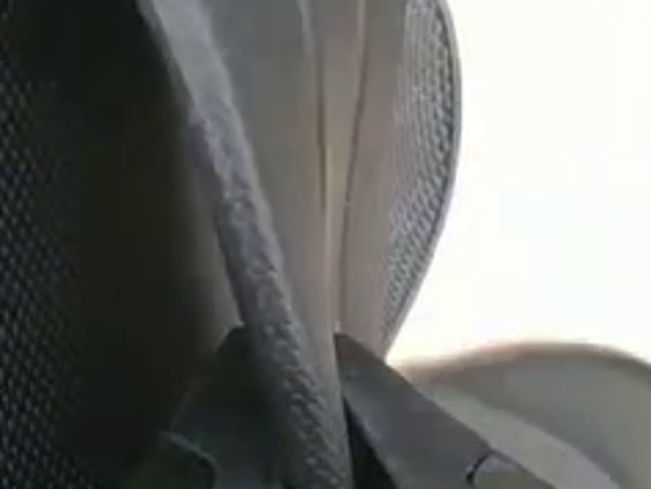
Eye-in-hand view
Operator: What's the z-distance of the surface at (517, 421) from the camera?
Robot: The camera is 0.406 m from the surface at (517, 421).
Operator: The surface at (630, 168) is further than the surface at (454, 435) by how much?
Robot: Roughly 0.371 m.
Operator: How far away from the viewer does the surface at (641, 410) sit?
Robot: It's roughly 0.433 m from the lens.
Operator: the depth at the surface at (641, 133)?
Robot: It's 0.452 m away.
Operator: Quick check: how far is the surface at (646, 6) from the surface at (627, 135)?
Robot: Roughly 0.065 m in a straight line.
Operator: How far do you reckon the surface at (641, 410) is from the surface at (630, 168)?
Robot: ~0.115 m
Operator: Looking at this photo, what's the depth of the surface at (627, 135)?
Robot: The depth is 0.451 m.
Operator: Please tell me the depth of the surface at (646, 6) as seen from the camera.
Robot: About 0.453 m.
